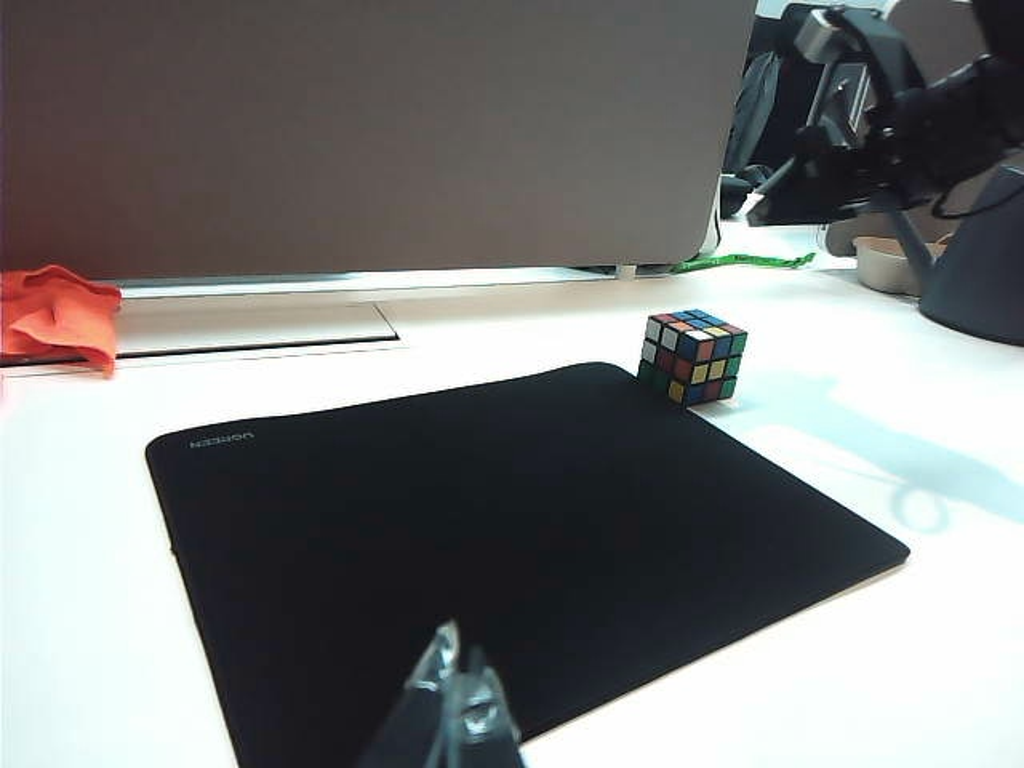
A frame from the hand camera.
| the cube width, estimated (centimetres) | 7.5 |
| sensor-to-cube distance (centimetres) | 54.6 |
